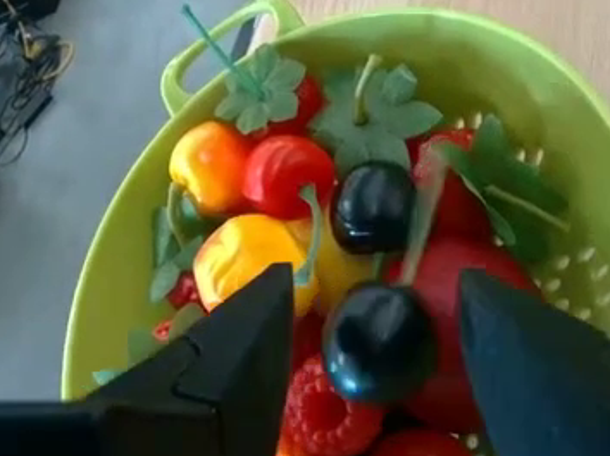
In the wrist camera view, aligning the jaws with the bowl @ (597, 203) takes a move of fifty-two millimetres right and nine millimetres up.
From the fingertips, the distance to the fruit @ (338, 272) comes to thirty-seven millimetres.
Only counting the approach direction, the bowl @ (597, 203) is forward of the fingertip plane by twenty-two millimetres.
